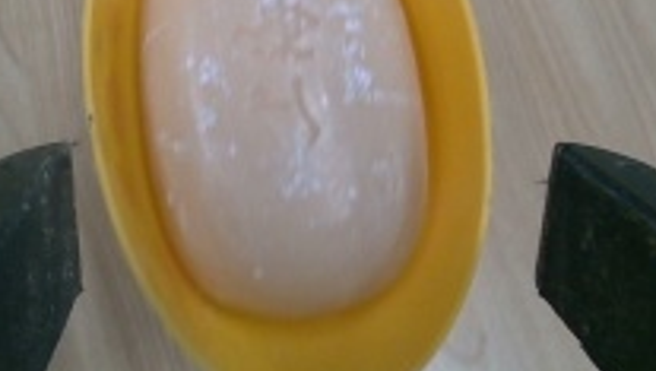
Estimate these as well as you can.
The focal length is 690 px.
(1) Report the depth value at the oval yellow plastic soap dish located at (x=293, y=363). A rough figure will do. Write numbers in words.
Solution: One hundred thirty-four millimetres.
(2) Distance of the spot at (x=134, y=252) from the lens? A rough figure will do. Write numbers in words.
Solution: One hundred twenty-five millimetres.
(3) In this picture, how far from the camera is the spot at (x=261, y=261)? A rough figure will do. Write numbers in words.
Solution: One hundred thirty-two millimetres.
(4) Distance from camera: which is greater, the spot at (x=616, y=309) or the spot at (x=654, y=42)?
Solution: The spot at (x=654, y=42).
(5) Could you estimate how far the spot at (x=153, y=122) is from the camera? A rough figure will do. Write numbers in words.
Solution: One hundred thirty-three millimetres.
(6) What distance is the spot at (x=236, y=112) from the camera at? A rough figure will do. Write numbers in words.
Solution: One hundred thirty-one millimetres.
